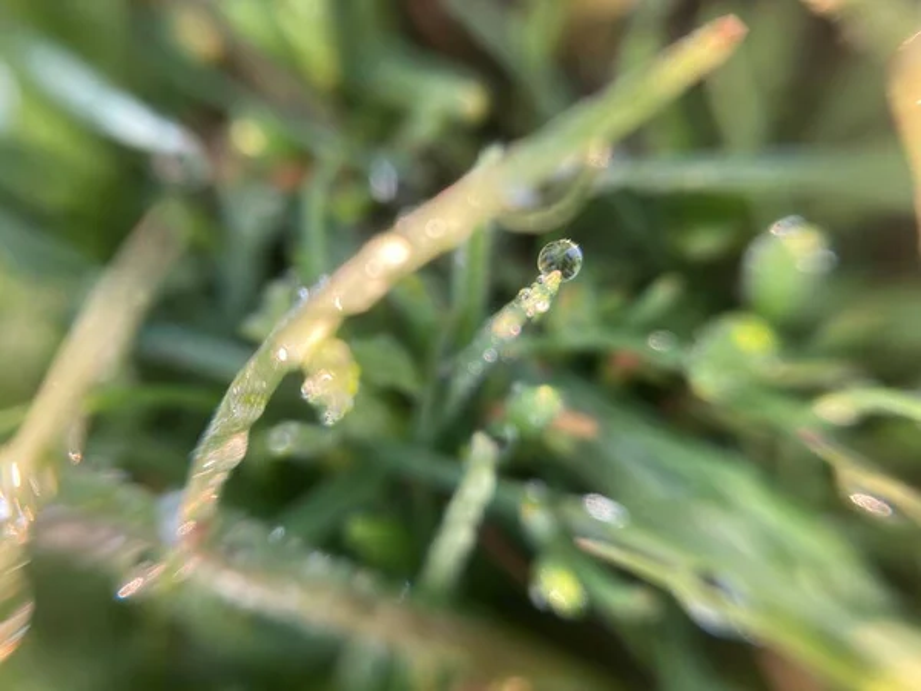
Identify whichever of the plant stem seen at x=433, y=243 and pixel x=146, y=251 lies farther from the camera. pixel x=146, y=251
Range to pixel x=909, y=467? 10.0 centimetres
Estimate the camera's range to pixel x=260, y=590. 8.7 centimetres
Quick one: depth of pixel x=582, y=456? 9.4 centimetres
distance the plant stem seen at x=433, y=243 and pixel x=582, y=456 1.9 centimetres
